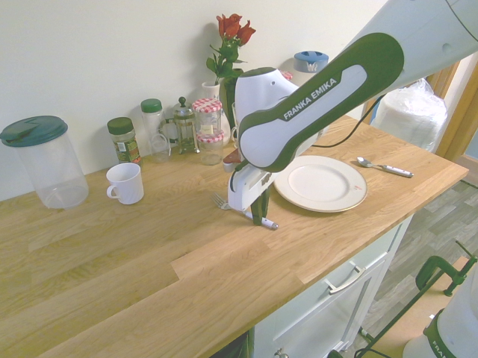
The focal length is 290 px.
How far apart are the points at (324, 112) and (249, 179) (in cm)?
23.8
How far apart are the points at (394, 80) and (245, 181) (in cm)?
30.8
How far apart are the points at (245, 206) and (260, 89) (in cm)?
22.7
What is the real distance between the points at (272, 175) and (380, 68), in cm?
36.8
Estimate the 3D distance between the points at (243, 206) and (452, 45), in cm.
39.9
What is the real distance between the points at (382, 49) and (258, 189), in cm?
36.4
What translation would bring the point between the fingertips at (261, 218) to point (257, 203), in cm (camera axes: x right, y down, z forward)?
-1.2, -3.9, -4.8
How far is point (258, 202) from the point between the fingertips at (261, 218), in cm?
7.0
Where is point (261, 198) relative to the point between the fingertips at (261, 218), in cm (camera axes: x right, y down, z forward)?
-0.4, -5.1, -5.6
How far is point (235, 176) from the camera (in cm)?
55.2
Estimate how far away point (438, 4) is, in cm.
28.4
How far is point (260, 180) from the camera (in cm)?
61.2
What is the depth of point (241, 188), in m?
0.557
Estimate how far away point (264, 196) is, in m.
0.670
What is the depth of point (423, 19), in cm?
29.4
